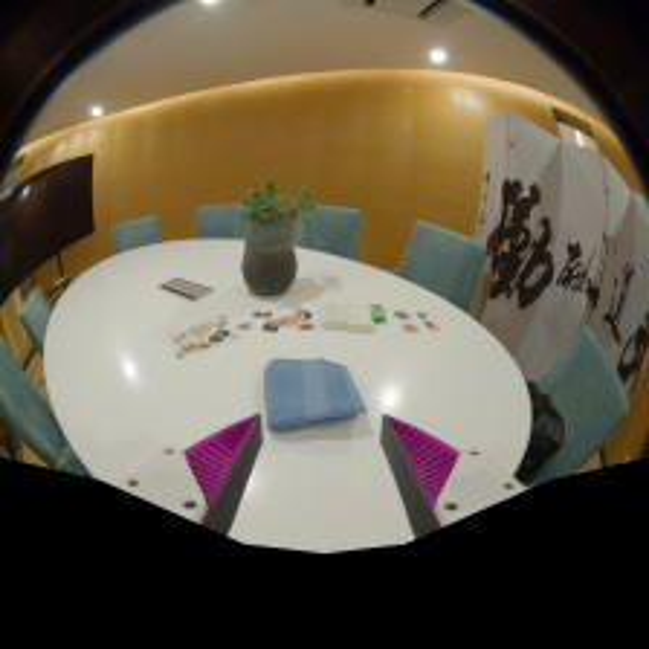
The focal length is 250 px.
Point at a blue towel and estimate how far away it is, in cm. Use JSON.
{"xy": [299, 392], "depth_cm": 48.4}
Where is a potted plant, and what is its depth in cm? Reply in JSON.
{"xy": [268, 268], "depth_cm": 82.0}
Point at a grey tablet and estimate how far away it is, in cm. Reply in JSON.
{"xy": [186, 288], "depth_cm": 93.7}
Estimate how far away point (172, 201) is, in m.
2.78
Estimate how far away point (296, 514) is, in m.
0.31
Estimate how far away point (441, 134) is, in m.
1.80
